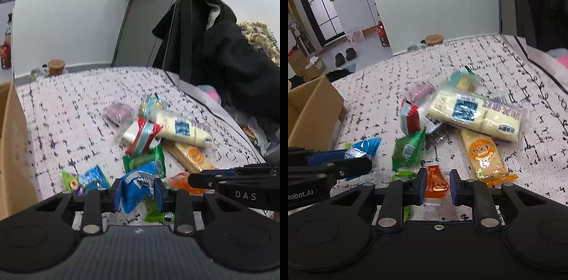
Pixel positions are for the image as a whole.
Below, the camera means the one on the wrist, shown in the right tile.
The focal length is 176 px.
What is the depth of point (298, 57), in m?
1.35
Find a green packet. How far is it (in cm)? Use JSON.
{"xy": [407, 152], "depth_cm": 20.4}
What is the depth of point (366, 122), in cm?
30.1
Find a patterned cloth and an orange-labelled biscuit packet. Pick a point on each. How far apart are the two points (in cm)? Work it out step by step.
Patterned cloth: at (538, 121), depth ≈ 21.7 cm
Orange-labelled biscuit packet: at (483, 156), depth ≈ 19.4 cm
Offset in the image plane ≈ 9.9 cm
Depth offset = 21.7 - 19.4 = 2.3 cm
Total distance = √(offset in the image plane² + depth offset²) = √(9.9² + 2.3²) = 10.2 cm
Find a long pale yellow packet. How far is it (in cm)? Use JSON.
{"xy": [476, 116], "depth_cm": 20.3}
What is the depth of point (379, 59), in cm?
144.2
